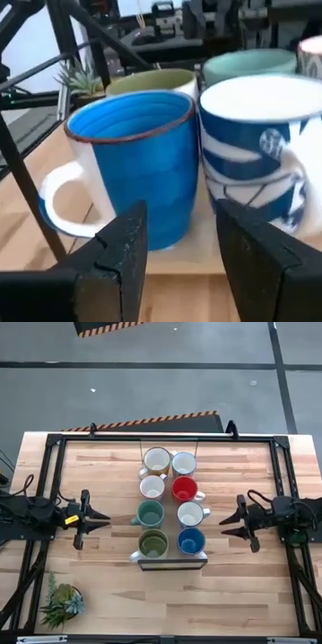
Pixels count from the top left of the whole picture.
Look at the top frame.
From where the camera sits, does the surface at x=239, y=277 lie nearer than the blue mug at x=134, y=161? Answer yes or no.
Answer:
Yes
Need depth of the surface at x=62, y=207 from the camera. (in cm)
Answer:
28.5 centimetres
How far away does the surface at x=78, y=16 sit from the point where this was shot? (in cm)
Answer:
64.2 centimetres
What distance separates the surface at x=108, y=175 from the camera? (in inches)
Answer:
6.7 inches
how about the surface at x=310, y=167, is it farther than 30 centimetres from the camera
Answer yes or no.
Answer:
No
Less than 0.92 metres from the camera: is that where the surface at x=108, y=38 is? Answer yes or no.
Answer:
Yes
